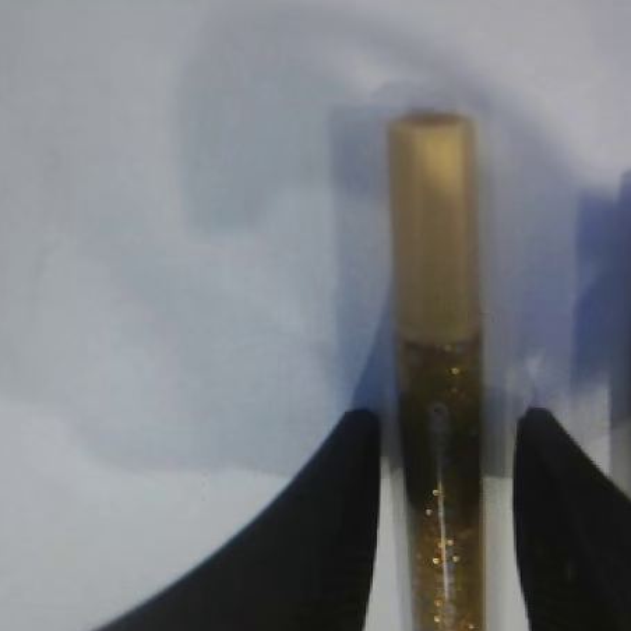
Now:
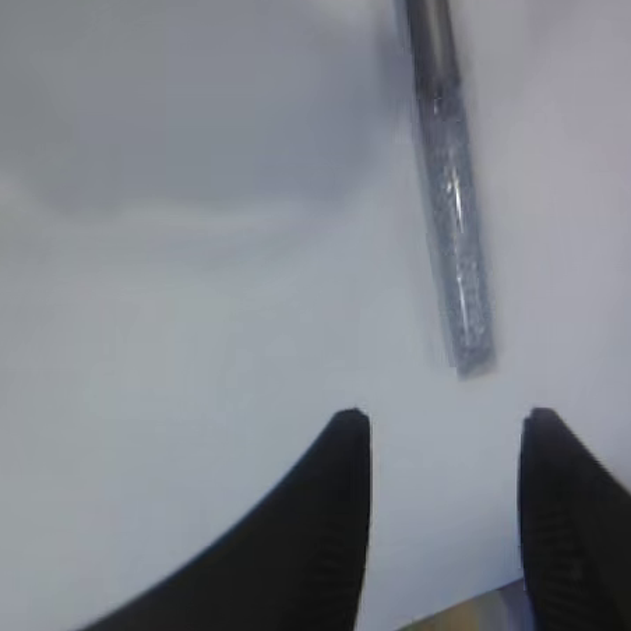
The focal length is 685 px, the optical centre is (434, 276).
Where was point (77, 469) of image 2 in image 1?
out of view
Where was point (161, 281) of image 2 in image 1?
hidden
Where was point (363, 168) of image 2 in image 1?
hidden
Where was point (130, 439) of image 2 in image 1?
out of view
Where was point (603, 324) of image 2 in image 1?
out of view
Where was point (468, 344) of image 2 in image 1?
out of view
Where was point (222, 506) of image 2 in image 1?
out of view
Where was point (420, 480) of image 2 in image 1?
out of view
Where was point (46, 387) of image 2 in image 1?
out of view
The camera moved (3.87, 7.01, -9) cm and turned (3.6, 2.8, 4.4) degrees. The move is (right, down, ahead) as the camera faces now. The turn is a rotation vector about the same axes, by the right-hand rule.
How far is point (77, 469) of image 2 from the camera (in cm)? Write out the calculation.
Match in image 1: out of view, so can't triangulate
Depth by eye ≈ 23.4 cm
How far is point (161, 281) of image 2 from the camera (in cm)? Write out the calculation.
Match in image 1: hidden, so can't triangulate
Depth by eye ≈ 21.7 cm
